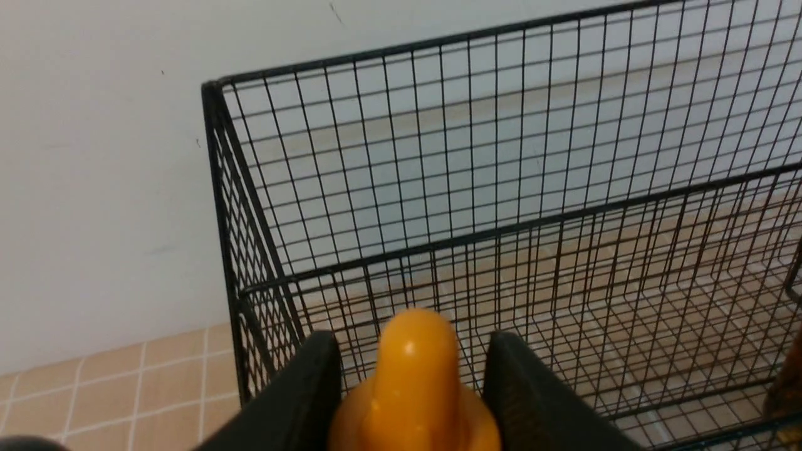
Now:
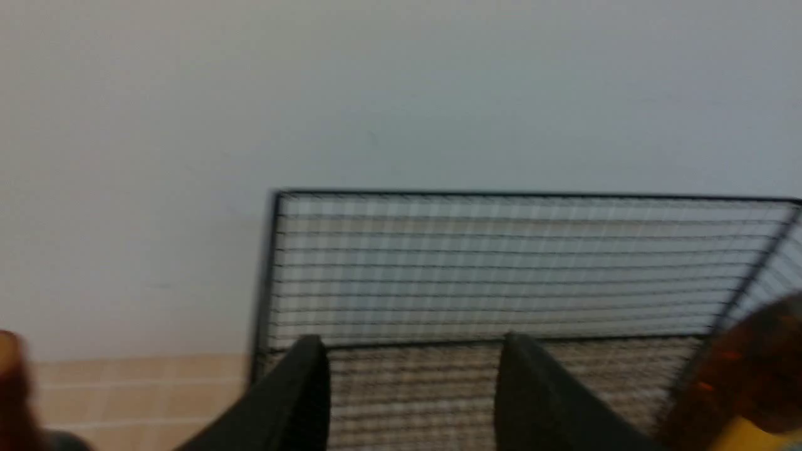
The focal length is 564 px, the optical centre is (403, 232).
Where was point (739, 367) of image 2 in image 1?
out of view
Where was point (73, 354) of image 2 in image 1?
[38, 360]
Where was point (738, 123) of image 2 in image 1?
out of view
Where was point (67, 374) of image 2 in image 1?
[32, 383]
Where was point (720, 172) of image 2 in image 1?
out of view
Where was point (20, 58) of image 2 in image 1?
out of view
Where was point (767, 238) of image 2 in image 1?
out of view
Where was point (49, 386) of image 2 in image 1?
[14, 399]
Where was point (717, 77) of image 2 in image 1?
out of view
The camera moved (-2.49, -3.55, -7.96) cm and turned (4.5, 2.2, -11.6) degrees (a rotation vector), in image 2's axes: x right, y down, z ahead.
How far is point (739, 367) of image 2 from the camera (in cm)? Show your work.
Match in image 1: out of view, so can't triangulate
Depth by eye: about 29.4 cm
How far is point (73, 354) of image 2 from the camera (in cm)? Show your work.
Match in image 1: (38, 360)
Lens distortion: small
Without the rotation = (38, 360) rotated by (-4.5, -2.2, 11.6) degrees = (-24, 329)
Disparity in x = -24 - 73 = -97 px
Pixels from centre = -24 - 403 = -427 px
Depth = (focal length * move right - pixels from centre * move ahead) / disparity = (564 * (-2.49) - (-427) * (-7.96)) / (-97) = (-1404.36 - 3398.92) / (-97) = -4803.28 / (-97) = 49.5 cm
